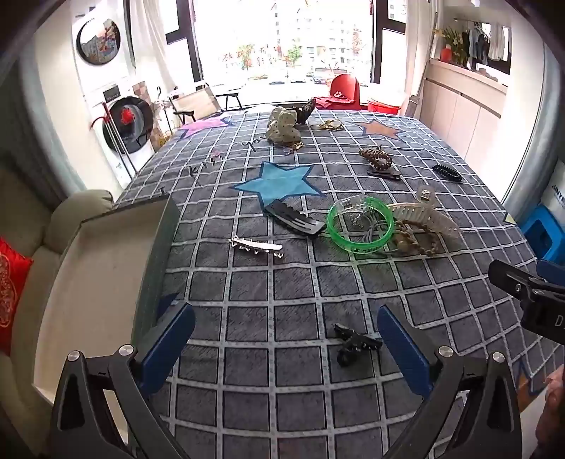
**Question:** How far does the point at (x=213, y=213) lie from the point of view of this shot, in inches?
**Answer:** 10.8 inches

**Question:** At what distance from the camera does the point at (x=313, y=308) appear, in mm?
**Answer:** 186 millimetres

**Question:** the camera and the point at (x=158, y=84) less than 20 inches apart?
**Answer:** No

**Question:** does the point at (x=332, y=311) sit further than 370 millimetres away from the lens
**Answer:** No

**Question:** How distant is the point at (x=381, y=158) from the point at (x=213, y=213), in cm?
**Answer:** 28.9 centimetres

